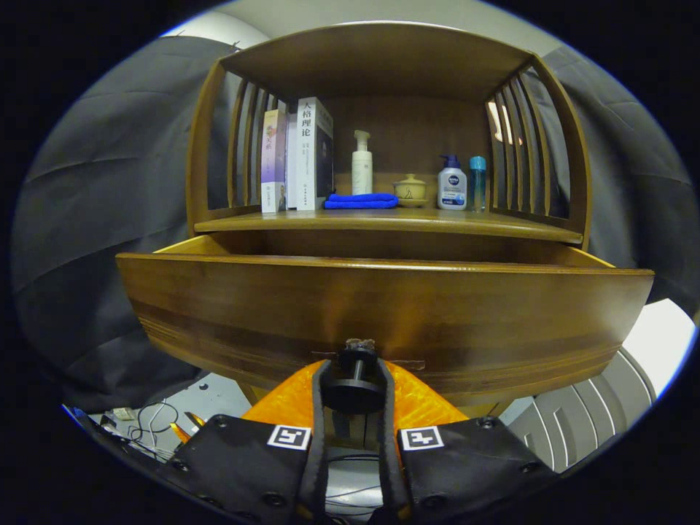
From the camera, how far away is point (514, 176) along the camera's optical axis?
37.6cm

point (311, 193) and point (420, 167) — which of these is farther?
point (420, 167)

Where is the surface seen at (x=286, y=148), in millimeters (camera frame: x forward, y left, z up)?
(407, 127, 257)

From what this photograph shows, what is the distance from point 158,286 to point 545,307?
0.970 feet

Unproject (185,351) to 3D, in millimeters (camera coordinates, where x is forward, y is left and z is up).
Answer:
(179, 165, -97)

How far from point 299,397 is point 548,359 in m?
0.180

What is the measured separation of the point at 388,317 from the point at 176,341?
20.8 cm

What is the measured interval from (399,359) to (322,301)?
0.066m

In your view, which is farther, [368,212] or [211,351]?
[368,212]

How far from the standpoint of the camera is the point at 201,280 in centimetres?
14.6

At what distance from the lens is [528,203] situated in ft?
1.090

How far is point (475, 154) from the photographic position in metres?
0.485

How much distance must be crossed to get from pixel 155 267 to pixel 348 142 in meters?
0.547

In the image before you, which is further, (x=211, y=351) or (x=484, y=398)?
(x=211, y=351)

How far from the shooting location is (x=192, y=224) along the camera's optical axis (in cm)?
29.6

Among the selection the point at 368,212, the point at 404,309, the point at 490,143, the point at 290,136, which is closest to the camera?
the point at 404,309

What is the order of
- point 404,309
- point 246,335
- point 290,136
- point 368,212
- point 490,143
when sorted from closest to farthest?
point 404,309
point 246,335
point 368,212
point 290,136
point 490,143

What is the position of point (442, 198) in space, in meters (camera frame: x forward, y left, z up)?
(0.464, -0.195, 0.157)

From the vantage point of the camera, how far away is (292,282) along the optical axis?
134 mm

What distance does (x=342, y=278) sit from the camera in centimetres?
12.8

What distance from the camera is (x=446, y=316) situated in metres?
0.125

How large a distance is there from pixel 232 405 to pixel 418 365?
90.4 centimetres

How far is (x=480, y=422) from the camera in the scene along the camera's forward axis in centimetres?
5.6
